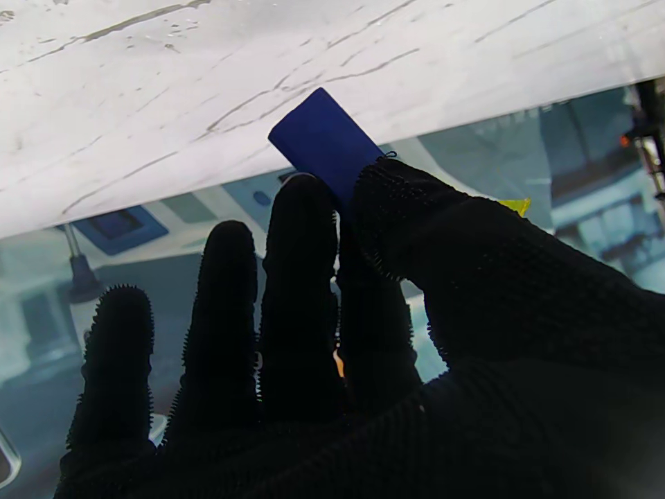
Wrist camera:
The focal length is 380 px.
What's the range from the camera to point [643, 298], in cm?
~5.6 cm
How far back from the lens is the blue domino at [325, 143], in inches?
~4.0 in
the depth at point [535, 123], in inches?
~30.9 in
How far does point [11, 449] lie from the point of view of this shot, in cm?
~38.6 cm
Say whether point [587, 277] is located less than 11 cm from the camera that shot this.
Yes
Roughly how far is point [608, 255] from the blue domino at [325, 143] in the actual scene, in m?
~0.913 m
